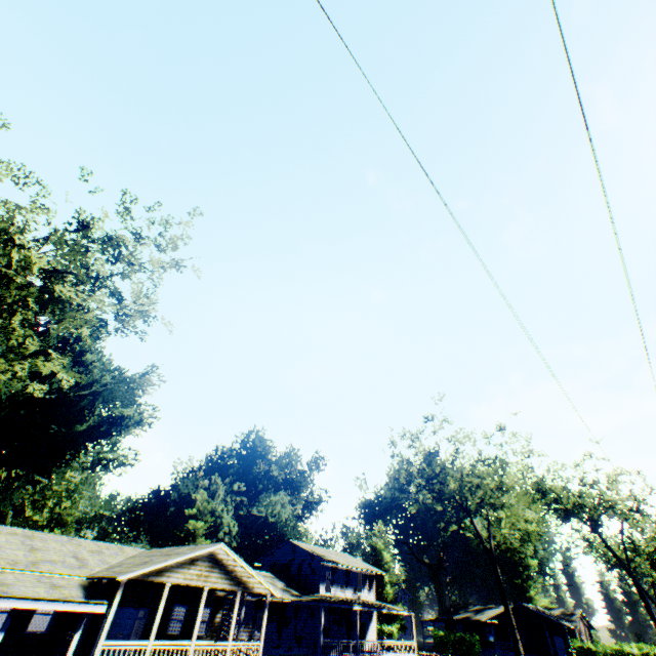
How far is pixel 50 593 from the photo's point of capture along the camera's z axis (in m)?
15.4

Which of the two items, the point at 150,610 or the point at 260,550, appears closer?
the point at 150,610

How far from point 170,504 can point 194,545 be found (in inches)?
1375

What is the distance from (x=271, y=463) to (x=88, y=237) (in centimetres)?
5020

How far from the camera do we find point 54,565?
738 inches

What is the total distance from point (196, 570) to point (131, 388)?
33982 mm

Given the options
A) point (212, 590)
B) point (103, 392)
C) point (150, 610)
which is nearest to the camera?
point (150, 610)

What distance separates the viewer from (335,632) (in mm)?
34219

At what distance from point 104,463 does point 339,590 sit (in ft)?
116

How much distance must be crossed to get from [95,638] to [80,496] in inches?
2607

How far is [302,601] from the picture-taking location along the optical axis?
29719mm

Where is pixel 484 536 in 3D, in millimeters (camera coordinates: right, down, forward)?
(18541, 24742, 38906)

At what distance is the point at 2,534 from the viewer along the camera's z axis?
20141 millimetres

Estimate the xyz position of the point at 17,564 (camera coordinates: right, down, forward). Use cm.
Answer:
(-1645, 1254, 1741)

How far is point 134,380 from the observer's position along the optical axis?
1837 inches

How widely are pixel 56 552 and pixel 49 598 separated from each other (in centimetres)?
708

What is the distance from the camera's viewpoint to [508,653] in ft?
155

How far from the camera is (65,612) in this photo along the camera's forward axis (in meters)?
18.5

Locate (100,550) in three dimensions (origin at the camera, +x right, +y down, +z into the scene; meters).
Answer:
(-15.99, 15.70, 23.09)

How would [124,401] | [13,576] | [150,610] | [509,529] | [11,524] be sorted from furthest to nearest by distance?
1. [11,524]
2. [124,401]
3. [509,529]
4. [150,610]
5. [13,576]

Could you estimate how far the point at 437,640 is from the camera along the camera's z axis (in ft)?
158

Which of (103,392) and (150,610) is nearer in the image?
(150,610)

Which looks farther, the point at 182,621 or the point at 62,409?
the point at 62,409
